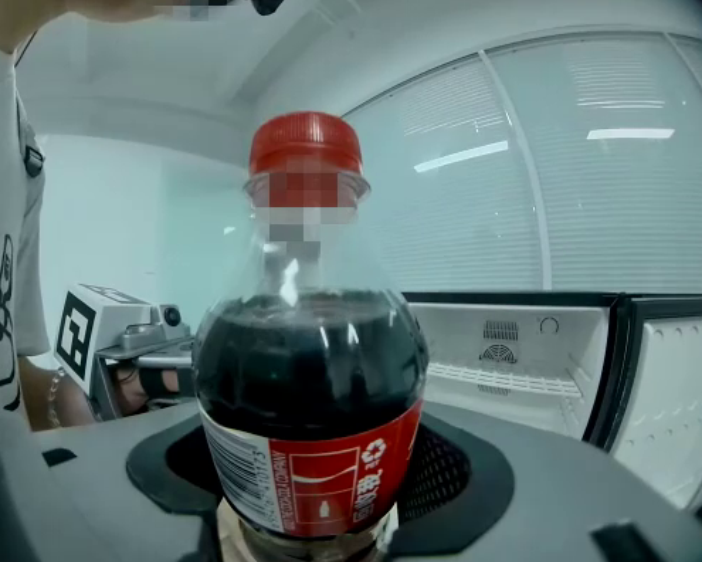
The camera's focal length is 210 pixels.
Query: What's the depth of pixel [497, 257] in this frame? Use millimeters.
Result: 777 millimeters
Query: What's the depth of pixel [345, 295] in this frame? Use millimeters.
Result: 63 millimeters
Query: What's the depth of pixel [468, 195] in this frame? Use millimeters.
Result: 832 millimeters
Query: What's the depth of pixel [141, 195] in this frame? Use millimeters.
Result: 1118 millimeters
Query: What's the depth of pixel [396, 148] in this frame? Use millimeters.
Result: 1013 millimeters
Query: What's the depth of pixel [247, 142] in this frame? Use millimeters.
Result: 1825 millimeters
